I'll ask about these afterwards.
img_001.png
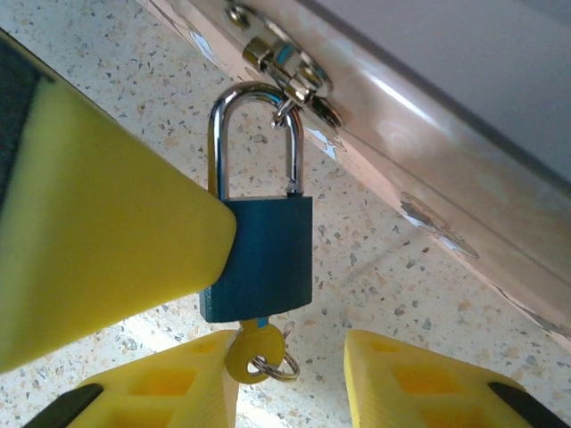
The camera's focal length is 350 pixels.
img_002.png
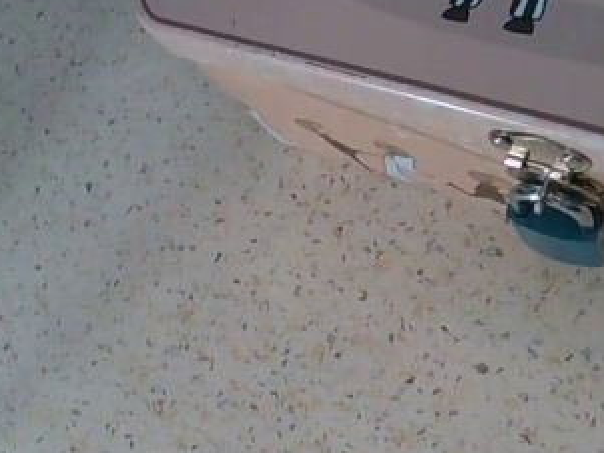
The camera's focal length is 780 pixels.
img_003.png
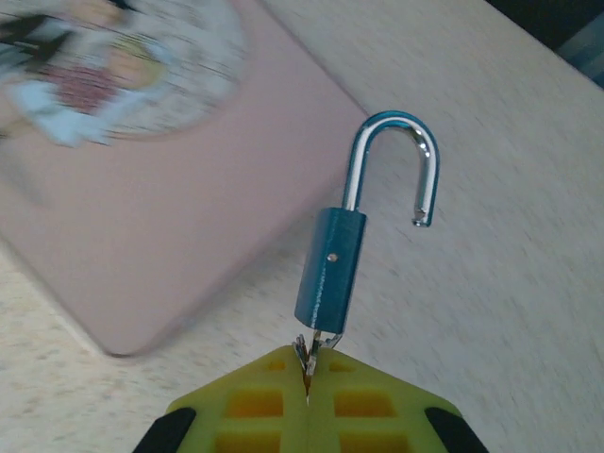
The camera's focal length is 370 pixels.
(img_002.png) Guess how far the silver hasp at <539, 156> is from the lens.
Maybe 0.176 m.
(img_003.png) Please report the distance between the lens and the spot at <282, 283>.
It's 0.255 m away.
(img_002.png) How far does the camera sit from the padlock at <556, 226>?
Estimated at 0.202 m.
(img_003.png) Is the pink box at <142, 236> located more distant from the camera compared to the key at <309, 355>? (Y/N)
Y
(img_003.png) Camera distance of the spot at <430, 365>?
It's about 0.270 m away.
